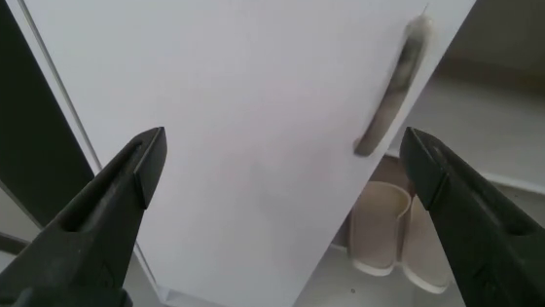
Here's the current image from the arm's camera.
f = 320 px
The spot at pixel column 275, row 91 is at a depth of 258 mm.
The distance separating the spot at pixel column 226, row 152 and the spot at pixel column 97, row 91 is roughly 135 mm.
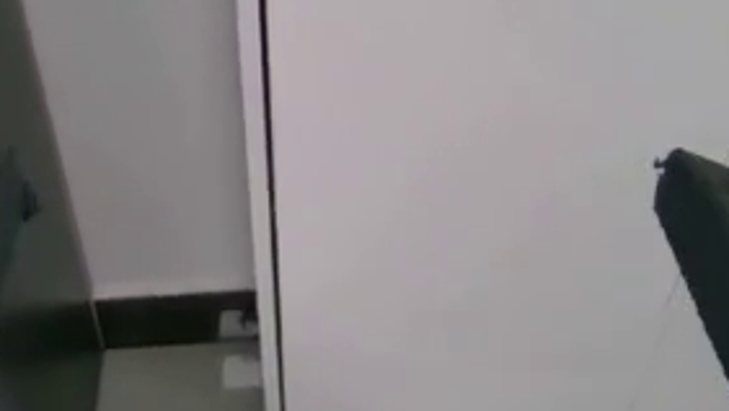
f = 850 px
The white cabinet @ column 492, row 120 is at a depth of 394 mm.
The distance separating the spot at pixel column 440, row 350 and the white cabinet @ column 492, row 120 is roughly 165 mm.
